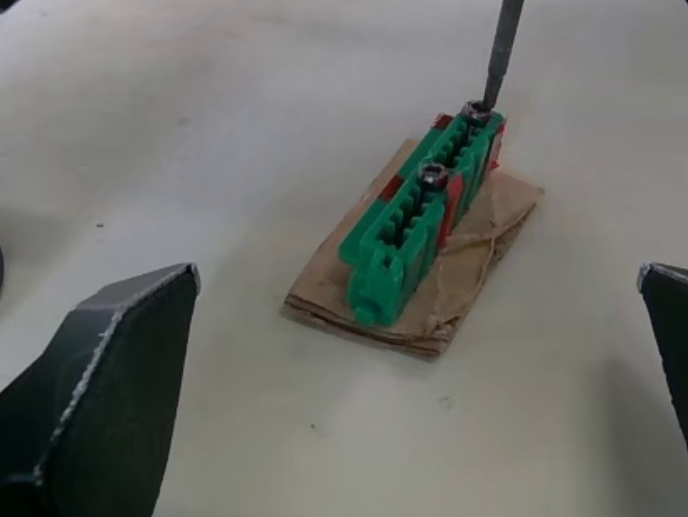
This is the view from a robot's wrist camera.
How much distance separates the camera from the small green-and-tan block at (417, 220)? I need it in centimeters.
approx. 10.1 centimeters

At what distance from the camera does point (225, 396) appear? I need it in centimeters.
approx. 9.7 centimeters

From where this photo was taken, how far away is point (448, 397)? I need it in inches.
approx. 3.8 inches

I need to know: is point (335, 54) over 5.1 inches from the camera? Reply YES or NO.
YES

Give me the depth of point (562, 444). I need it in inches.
approx. 3.6 inches

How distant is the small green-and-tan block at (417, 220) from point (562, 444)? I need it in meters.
approx. 0.039 meters

